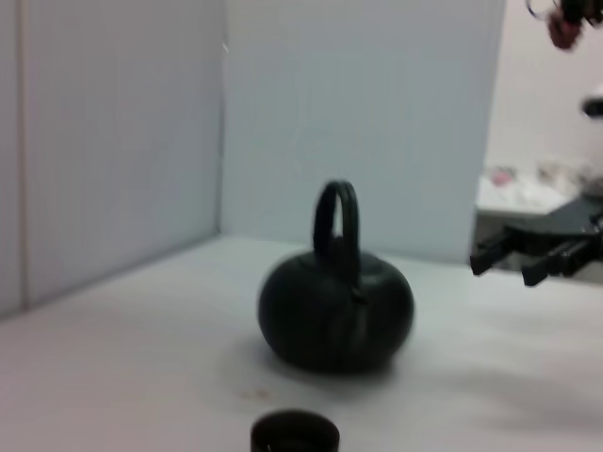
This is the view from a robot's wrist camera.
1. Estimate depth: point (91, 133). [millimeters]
~630 millimeters
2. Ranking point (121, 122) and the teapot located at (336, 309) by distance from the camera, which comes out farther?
Point (121, 122)
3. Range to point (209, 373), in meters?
~0.460 meters
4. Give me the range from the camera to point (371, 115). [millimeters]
~837 millimeters
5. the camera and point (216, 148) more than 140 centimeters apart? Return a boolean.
False
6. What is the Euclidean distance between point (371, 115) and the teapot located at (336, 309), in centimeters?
~47.8 centimeters
